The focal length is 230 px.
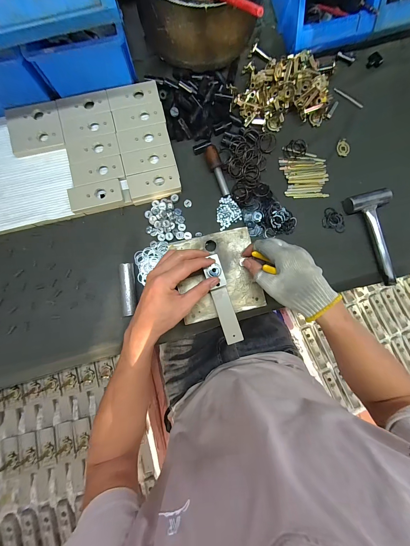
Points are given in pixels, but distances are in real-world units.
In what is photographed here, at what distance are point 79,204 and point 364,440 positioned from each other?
53.7 centimetres

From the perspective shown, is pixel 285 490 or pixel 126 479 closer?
pixel 285 490

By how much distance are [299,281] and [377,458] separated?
204 millimetres

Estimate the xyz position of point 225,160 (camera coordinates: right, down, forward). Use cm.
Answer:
(4.0, -21.9, 44.9)

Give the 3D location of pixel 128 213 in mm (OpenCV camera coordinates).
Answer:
(-145, -114, 442)

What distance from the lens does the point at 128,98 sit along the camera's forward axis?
433 millimetres

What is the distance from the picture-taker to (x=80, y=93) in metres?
0.437

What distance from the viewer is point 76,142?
424 mm

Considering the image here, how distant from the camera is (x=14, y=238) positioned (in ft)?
1.411

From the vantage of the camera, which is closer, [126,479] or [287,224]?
[126,479]

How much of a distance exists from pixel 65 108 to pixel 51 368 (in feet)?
1.565

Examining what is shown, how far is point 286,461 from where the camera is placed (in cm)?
24.5

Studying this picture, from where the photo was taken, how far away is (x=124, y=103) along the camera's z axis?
17.00 inches

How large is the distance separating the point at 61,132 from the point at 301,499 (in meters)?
0.616

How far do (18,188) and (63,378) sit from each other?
47.1 centimetres

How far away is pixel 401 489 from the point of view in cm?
19.9

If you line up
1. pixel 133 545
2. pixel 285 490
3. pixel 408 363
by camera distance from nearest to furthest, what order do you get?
1. pixel 285 490
2. pixel 133 545
3. pixel 408 363

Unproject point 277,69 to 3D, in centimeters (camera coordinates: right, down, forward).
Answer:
(13.6, -38.0, 43.3)

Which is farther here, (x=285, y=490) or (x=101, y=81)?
(x=101, y=81)

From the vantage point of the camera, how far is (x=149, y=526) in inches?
10.28

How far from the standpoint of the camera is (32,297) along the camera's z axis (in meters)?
0.424

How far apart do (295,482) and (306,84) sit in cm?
60.0

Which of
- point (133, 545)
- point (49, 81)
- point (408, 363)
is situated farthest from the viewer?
point (408, 363)
